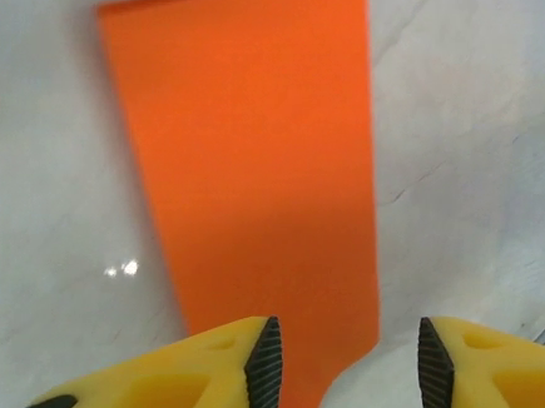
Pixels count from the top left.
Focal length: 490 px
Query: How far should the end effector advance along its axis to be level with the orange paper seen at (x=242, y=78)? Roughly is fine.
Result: 87 mm forward.
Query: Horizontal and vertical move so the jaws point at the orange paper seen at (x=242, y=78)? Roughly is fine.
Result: You'd go 34 mm left and 25 mm up.
